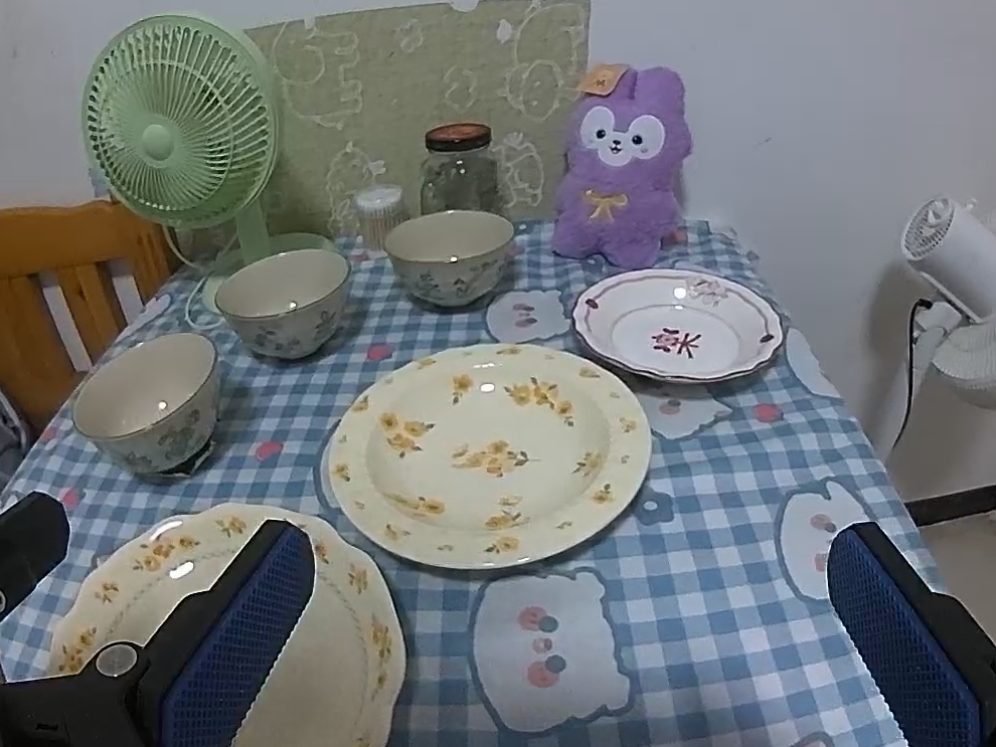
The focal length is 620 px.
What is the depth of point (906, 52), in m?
0.65
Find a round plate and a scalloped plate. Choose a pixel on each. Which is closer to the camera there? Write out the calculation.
Round plate: pixel (490, 450), depth: about 41.6 cm
Scalloped plate: pixel (334, 667), depth: about 26.8 cm
Comparison: 26.8 < 41.6
Closer to the camera: scalloped plate
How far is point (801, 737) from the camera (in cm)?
24.4
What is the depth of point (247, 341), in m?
0.47
